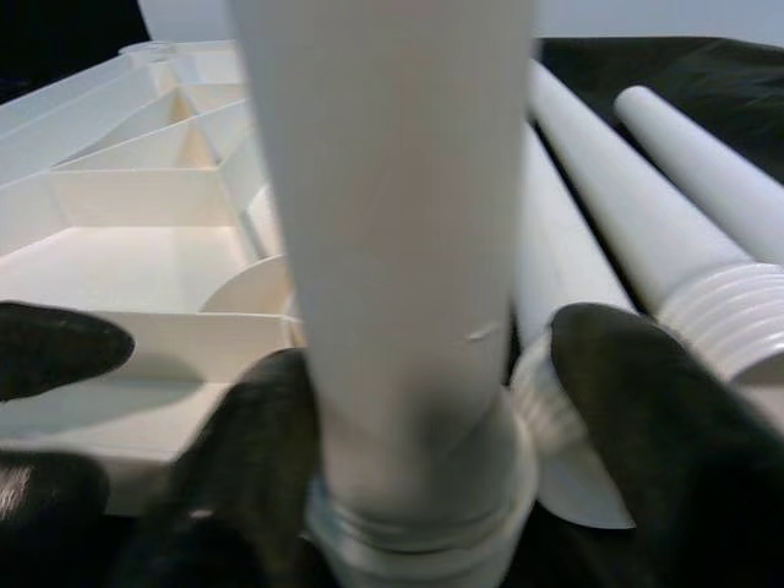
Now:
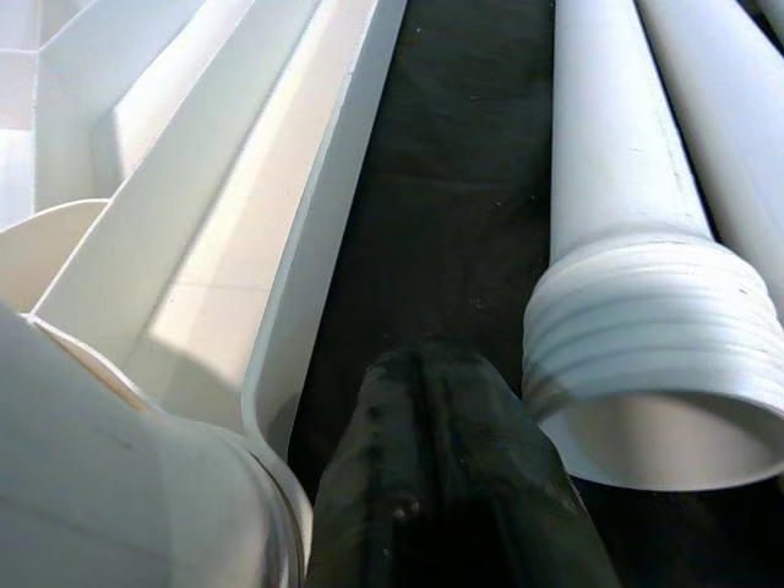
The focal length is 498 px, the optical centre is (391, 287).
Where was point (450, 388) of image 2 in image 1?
moved
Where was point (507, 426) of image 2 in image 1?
on the gripper
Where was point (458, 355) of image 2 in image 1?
on the gripper
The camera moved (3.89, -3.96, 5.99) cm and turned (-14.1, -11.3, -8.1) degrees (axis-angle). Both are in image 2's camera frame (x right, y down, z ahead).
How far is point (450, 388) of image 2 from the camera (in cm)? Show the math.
In image 1: it moved, so can't triangulate
Depth by eye ≈ 6.4 cm
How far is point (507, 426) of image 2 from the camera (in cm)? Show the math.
In image 1: it moves with the camera, so can't triangulate
Depth by eye ≈ 6.5 cm
